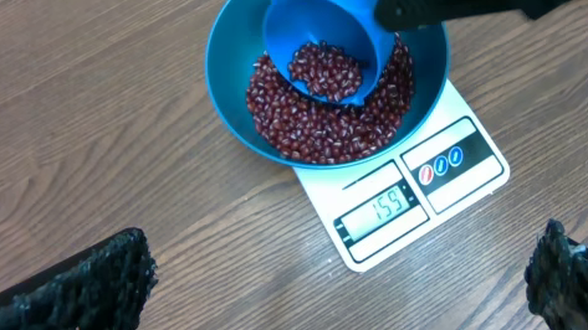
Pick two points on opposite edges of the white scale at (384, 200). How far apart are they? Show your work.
Real span ≈ 15.1 cm
Edge pixels: (323, 223), (485, 130)
Apparent span = √((485 - 323)² + (223 - 130)²) = 187 px
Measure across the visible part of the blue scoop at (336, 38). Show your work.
Real span ≈ 8.5 cm
Edge pixels: (269, 7), (386, 61)
Apparent span = √((386 - 269)² + (61 - 7)²) = 129 px
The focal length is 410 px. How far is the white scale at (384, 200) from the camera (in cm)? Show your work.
Distance from the camera = focal length × real span / apparent span = 410 × 15.1 / 187 = 33.1 cm
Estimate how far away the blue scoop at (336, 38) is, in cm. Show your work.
Distance from the camera = focal length × real span / apparent span = 410 × 8.5 / 129 = 27.0 cm
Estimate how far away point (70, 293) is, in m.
0.069
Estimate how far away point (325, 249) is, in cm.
32.5
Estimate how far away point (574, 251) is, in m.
0.083
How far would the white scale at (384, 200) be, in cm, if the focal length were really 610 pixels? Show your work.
Distance from the camera = focal length × real span / apparent span = 610 × 15.1 / 187 = 49.3 cm
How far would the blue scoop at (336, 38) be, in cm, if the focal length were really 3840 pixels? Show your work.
Distance from the camera = focal length × real span / apparent span = 3840 × 8.5 / 129 = 253.0 cm
